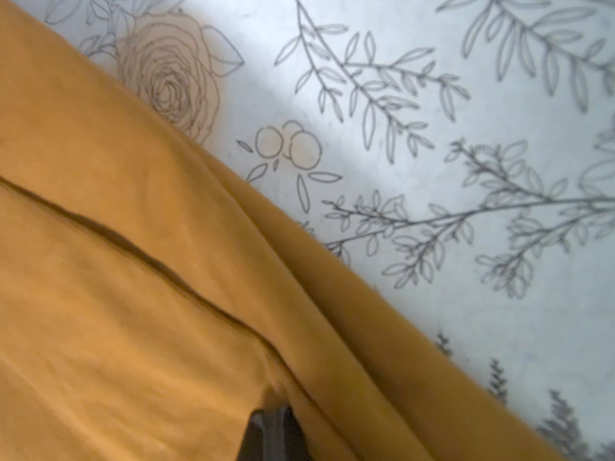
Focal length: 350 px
Pick the farther one: the spot at (383, 0) or the spot at (181, 100).
the spot at (181, 100)
Estimate how far the spot at (441, 153) lies from the spot at (213, 80) in the physical scene. (Unit: centimetres)
roughly 6.4 cm
In this picture, how far from the camera is the spot at (213, 80)? (Unit: centimetres)
roughly 9.9 cm
How far from the camera would you say the spot at (441, 153) is? (Unit: centimetres)
roughly 8.5 cm
